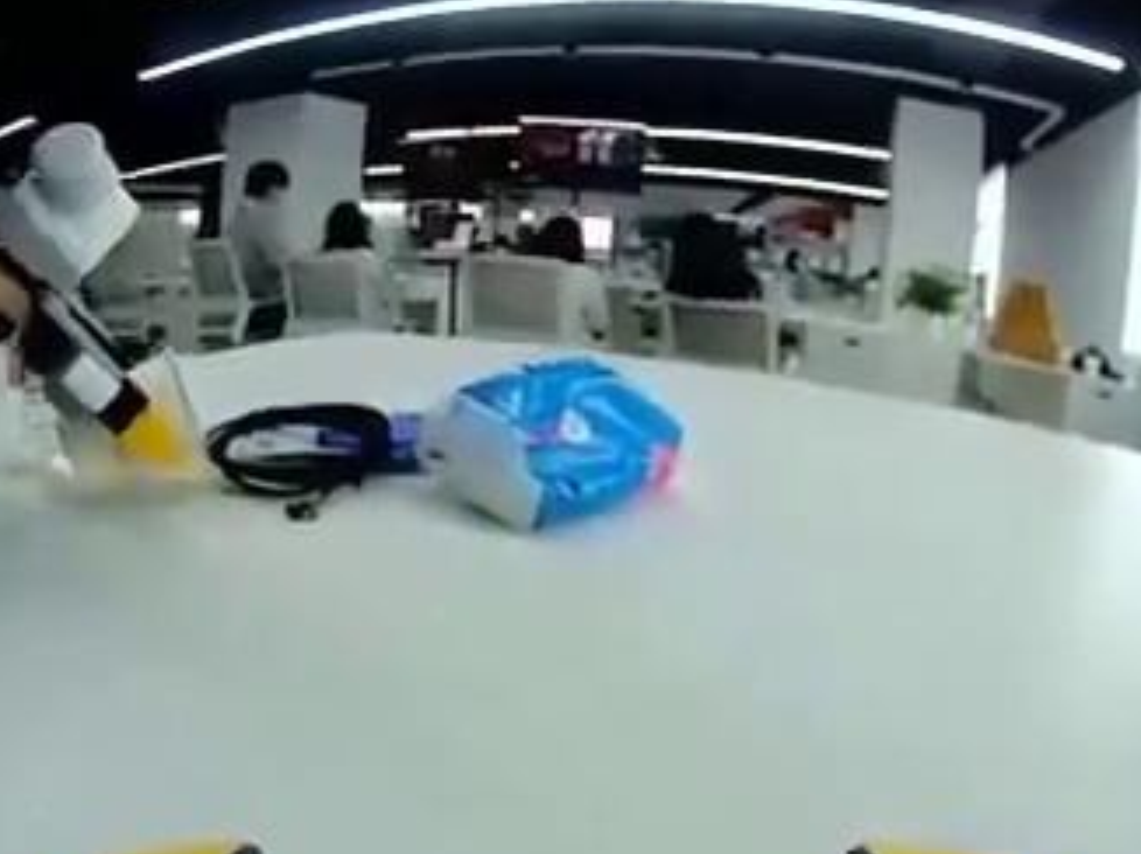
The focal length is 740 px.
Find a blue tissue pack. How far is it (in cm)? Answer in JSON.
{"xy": [561, 442], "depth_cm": 42.5}
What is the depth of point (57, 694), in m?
0.23
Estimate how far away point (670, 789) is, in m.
0.22
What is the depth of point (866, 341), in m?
3.17
